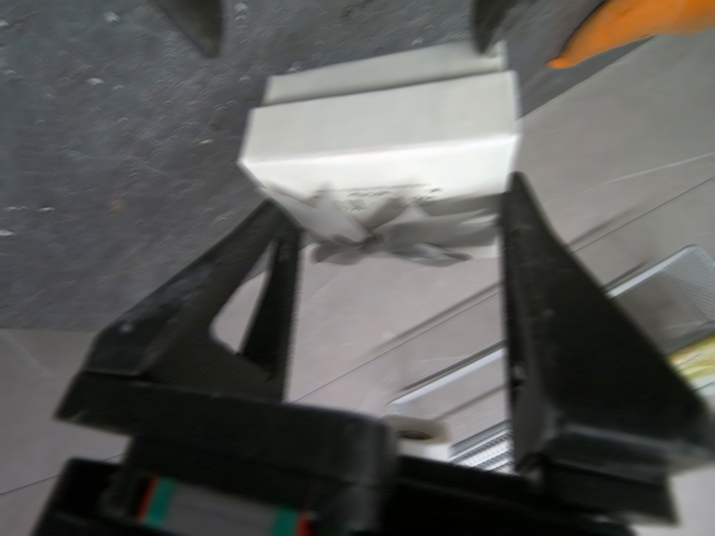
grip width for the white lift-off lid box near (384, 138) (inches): 2.9
